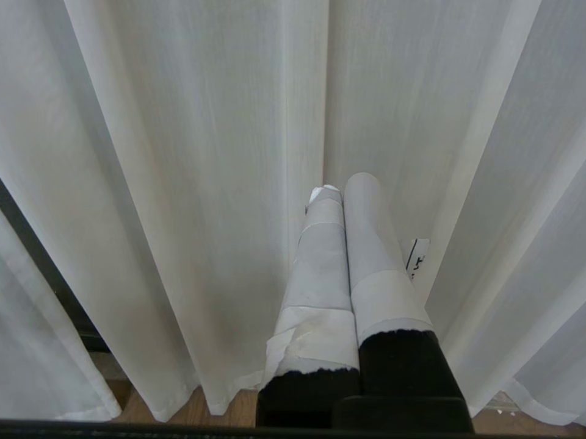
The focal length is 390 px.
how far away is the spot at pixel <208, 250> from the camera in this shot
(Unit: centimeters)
about 75.9 centimeters

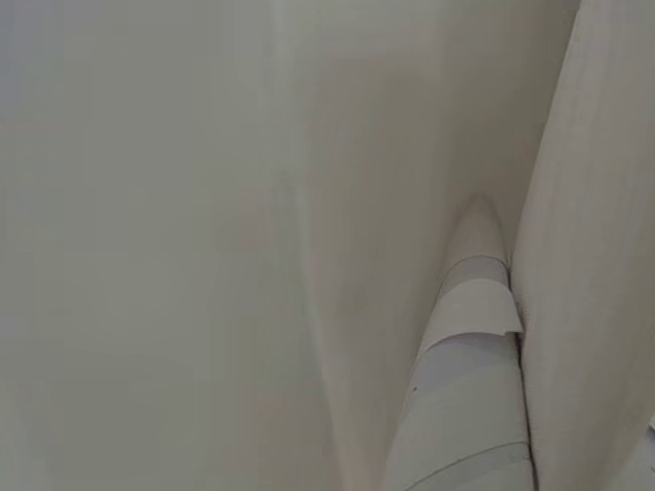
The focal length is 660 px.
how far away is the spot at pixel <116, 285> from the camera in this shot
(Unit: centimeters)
about 38.4 centimeters

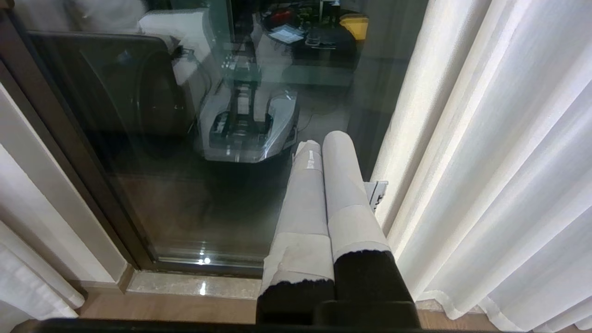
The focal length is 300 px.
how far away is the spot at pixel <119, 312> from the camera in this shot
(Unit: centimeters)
about 98.6 centimeters

